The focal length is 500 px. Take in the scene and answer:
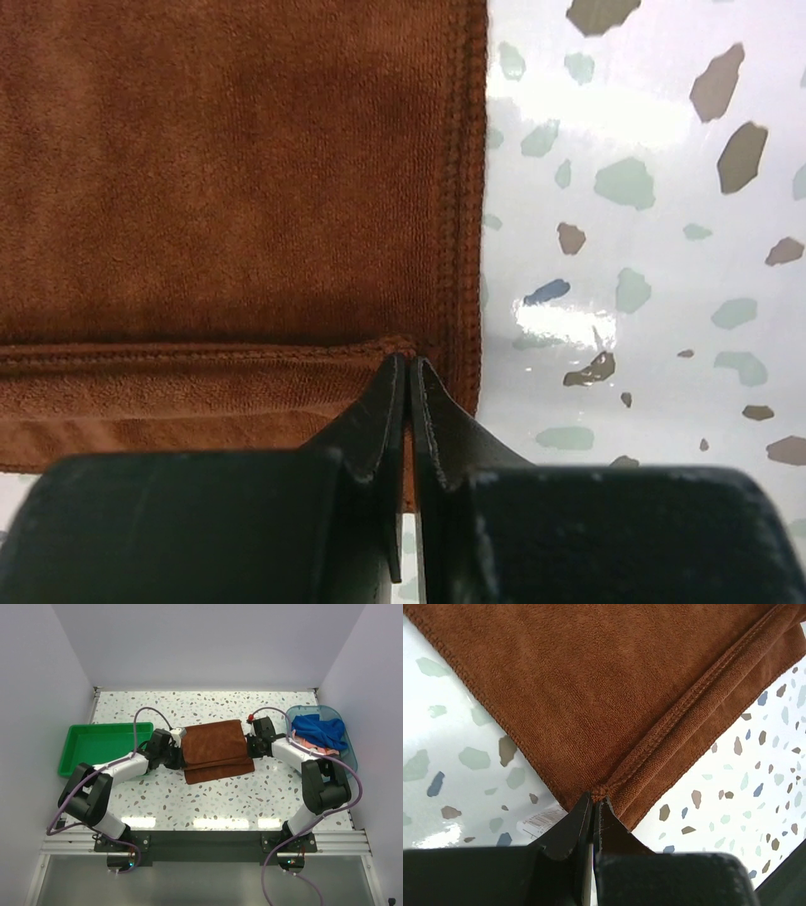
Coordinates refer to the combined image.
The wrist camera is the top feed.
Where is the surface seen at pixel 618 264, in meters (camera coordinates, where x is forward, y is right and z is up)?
(0.162, 0.067, 0.015)

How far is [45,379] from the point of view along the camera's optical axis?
17.4cm

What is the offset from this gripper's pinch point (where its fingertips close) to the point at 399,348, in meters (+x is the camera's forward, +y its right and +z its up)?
(0.018, -0.003, 0.005)

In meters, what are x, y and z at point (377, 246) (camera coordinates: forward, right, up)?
(0.166, -0.012, 0.021)

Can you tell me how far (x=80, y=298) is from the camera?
181 mm

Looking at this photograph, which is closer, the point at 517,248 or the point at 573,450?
the point at 517,248

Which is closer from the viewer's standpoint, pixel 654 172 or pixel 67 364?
pixel 654 172

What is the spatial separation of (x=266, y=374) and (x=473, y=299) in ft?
0.24

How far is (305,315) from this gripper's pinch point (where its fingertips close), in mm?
47

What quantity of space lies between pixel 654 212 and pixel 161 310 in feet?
0.56

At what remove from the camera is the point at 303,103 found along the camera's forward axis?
0.505ft

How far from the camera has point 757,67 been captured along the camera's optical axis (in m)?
0.14

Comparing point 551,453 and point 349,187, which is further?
point 551,453

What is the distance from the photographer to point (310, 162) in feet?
0.52

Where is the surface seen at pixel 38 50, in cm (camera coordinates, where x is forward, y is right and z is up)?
(15.5, -11.8, 8.2)

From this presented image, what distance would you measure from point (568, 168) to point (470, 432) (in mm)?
101

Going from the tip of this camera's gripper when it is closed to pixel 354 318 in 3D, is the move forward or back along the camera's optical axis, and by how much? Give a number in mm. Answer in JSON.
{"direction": "forward", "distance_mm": 23}

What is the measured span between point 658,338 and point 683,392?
0.02 m

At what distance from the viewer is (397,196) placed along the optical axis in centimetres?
16.0

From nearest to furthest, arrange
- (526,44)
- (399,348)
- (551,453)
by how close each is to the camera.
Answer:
1. (526,44)
2. (399,348)
3. (551,453)

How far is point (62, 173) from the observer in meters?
0.17

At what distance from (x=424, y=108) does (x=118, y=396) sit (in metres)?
0.14

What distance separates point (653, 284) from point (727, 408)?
5.5 centimetres

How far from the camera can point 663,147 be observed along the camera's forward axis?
0.490ft

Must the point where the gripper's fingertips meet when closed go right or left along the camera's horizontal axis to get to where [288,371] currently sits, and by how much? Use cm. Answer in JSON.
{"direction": "left", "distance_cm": 4.1}

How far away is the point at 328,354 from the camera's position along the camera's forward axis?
16.8cm

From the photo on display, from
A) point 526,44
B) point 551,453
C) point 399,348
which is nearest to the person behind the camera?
point 526,44
